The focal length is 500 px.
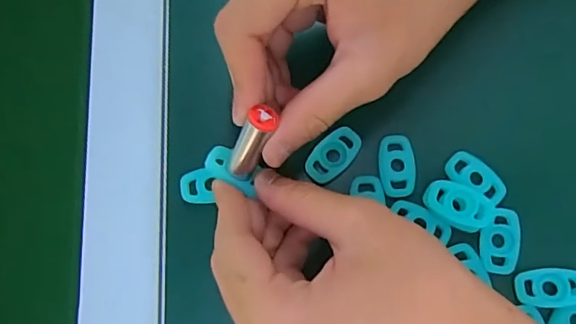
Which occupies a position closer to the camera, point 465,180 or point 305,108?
point 305,108

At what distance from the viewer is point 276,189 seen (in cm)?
22.7

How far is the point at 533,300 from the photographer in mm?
242

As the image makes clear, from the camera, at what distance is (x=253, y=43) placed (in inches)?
7.71

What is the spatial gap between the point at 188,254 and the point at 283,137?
0.174 meters

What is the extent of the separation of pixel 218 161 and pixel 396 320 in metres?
0.109

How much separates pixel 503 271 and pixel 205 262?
0.649ft

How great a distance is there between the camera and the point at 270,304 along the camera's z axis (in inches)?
7.05

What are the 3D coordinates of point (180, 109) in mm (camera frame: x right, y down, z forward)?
(-84, -41, 391)

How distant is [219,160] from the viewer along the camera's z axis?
0.779 feet

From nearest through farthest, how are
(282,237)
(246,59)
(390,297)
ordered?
(390,297) → (246,59) → (282,237)

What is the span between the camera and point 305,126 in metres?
0.216

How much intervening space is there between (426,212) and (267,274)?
103 millimetres

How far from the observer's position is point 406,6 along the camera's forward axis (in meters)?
0.204

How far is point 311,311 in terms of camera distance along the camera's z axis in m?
0.176

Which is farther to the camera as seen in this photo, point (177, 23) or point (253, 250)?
point (177, 23)

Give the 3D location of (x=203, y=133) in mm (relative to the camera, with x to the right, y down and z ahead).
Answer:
(-68, -23, 400)

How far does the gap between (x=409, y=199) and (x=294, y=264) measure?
0.224 ft

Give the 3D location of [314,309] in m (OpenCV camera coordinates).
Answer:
(0.009, 0.052, 0.176)

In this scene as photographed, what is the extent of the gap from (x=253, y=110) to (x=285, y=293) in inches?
3.06

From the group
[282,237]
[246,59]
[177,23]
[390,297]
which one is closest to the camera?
[390,297]

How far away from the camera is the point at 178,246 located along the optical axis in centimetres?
35.6

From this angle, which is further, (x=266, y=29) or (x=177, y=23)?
(x=177, y=23)
